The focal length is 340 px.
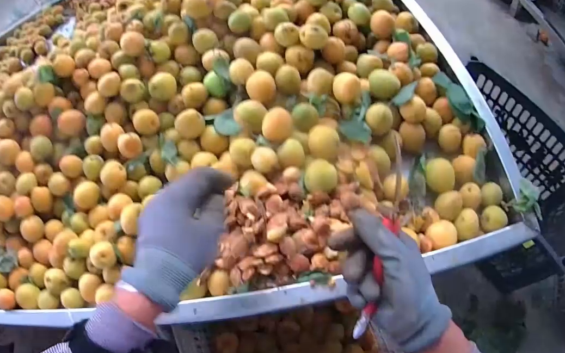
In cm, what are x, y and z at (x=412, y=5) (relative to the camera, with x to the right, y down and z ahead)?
(28.0, -33.9, 57.9)

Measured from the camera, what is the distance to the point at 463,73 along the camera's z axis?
50.2cm

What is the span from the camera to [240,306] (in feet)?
1.214

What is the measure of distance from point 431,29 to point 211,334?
0.770 metres

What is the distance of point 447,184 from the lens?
43.9cm

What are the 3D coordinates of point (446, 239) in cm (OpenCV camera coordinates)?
(22.1, 7.8, 39.9)

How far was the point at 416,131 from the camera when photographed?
1.549 ft

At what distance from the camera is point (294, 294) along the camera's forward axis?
1.211 feet

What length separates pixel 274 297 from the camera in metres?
0.370

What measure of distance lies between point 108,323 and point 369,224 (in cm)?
23.1

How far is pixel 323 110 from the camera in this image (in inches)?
19.43

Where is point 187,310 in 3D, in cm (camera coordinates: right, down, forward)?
(-11.0, 16.2, 36.8)

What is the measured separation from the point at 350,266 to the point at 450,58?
0.437 metres

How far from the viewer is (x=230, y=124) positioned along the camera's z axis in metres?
0.500

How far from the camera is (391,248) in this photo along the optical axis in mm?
278
